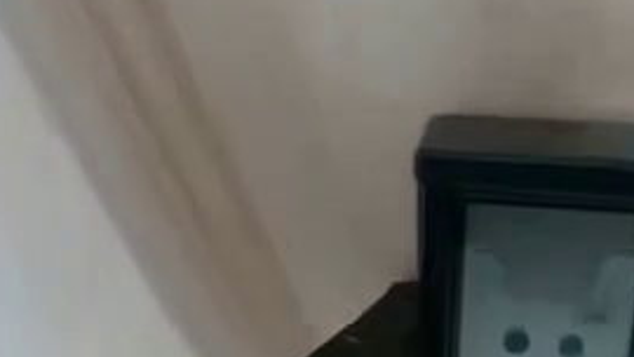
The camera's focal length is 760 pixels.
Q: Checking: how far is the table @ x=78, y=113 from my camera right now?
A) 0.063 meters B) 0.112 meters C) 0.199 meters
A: B
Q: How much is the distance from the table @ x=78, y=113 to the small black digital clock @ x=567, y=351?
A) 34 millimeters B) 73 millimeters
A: B
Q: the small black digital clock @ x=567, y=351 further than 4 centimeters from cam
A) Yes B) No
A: A
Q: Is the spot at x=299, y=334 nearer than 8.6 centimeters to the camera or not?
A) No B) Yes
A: A
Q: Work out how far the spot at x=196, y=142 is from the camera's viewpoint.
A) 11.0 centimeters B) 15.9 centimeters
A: A
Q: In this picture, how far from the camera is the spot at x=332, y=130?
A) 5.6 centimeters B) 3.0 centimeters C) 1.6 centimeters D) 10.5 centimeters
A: D
